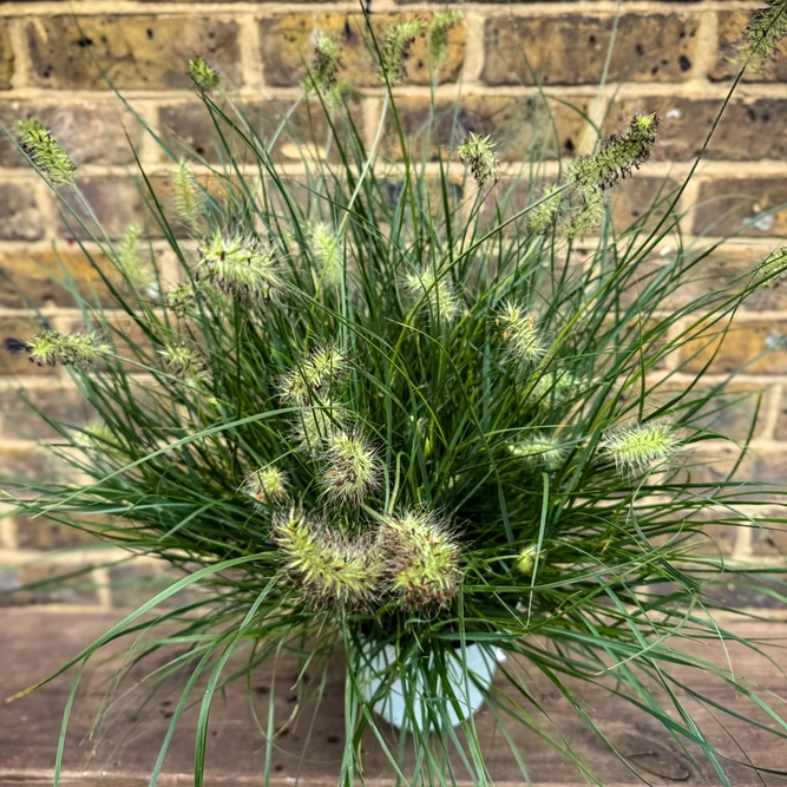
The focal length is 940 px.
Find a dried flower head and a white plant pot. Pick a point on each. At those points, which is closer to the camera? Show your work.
Dried flower head: at (328, 562), depth: about 59.1 cm
White plant pot: at (459, 677), depth: about 77.5 cm
Comparison: 59.1 < 77.5
Closer to the camera: dried flower head
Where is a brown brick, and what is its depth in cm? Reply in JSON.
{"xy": [129, 50], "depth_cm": 100.0}
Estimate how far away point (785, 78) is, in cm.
96.6
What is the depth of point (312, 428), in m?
0.664
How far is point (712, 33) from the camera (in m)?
0.965
